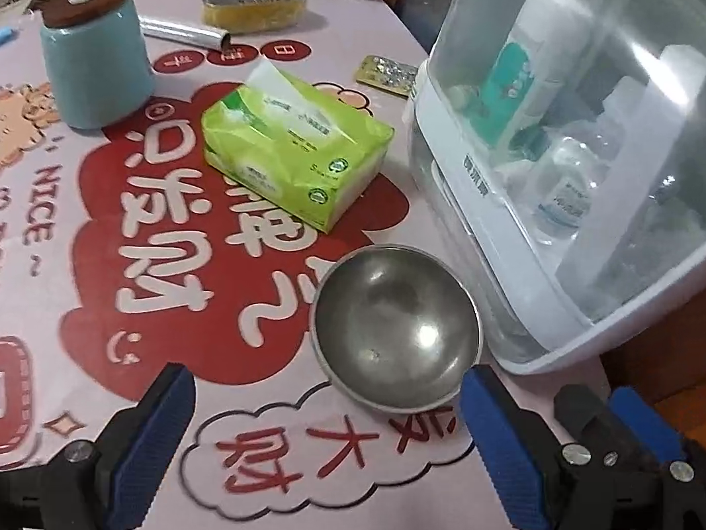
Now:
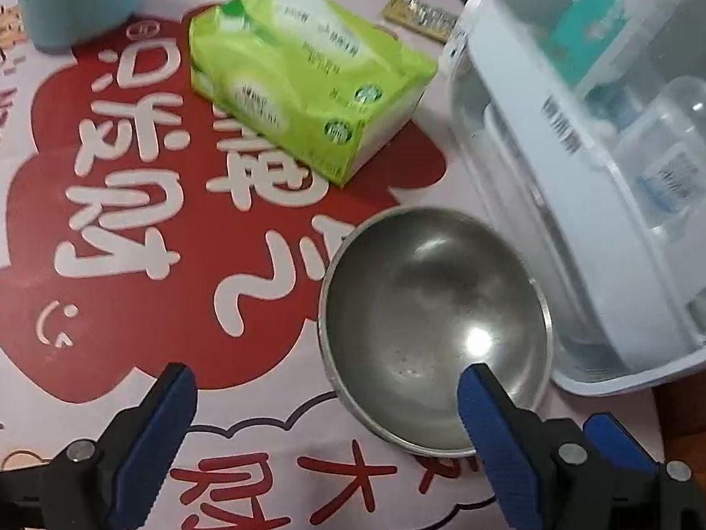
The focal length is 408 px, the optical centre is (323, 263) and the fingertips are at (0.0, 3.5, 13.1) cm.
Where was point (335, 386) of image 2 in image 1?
[329, 377]
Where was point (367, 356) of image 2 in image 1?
[348, 354]
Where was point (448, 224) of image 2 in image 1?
[401, 256]
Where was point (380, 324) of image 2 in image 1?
[356, 331]
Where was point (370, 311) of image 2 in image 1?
[348, 322]
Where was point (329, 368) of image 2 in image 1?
[323, 364]
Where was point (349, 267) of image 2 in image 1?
[330, 293]
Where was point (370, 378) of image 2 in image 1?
[351, 369]
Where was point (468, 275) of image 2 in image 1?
[418, 291]
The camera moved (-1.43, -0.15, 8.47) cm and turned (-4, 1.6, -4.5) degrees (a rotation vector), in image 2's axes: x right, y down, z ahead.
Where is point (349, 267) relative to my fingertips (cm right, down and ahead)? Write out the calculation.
In image 1: (330, 293)
Lens distortion: small
Without the rotation = (330, 293) rotated by (4, -1.6, 4.5) degrees = (317, 264)
Shift in x = 317 − 349 = -32 px
Pixels from centre = 317 − 323 = -6 px
Depth = (focal length × move right − pixels from centre × move ahead) ÷ shift = (408 × (-1.43) − (-6) × 8.47) ÷ (-32) = (-583.44 − (-50.82)) ÷ (-32) = -532.62 ÷ (-32) = 16.6 cm
Right of the camera = (x − centre x) × depth ÷ focal length = (349 − 323) × 16.6 ÷ 408 = 1.1 cm
Down from the camera = (y − centre y) × depth ÷ focal length = (267 − 263) × 16.6 ÷ 408 = 0.2 cm
From the fingertips = (right, down, depth) − fingertips = (1.1, 0.2, 16.6) − (0.0, 3.5, 13.1) = (1.1, -3.3, 3.5) cm
Is that point where the fingertips would close? no
